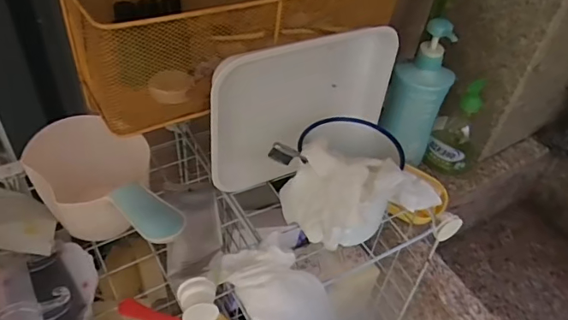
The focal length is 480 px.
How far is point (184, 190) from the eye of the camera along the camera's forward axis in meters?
0.550

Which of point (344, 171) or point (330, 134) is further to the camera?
point (330, 134)

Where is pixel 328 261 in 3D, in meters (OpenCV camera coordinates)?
(0.068, 0.153, 0.716)

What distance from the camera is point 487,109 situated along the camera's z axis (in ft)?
2.470

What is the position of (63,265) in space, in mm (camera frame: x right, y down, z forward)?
(-211, 101, 456)

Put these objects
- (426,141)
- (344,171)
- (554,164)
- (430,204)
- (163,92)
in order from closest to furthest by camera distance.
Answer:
1. (344,171)
2. (163,92)
3. (430,204)
4. (426,141)
5. (554,164)

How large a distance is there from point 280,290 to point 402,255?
0.935 feet

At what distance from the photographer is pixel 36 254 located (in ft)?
1.451

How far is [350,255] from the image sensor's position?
726 mm

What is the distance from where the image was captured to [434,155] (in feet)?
2.526

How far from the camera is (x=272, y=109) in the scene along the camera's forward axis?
54.8 centimetres

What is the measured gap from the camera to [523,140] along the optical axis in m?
0.869

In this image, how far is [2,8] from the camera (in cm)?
54.2

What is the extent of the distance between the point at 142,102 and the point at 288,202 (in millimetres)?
188

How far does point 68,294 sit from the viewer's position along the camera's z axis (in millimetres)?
415

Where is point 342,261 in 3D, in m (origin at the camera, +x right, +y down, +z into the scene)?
(0.089, 0.154, 0.720)

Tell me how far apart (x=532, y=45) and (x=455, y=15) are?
137 mm

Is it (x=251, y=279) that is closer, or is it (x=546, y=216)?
(x=251, y=279)

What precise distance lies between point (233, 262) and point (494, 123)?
19.65 inches

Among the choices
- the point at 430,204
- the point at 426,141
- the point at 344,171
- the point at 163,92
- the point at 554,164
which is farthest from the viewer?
the point at 554,164

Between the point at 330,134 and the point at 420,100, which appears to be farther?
the point at 420,100

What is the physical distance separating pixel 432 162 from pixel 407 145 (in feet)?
0.229

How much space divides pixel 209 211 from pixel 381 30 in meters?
0.276
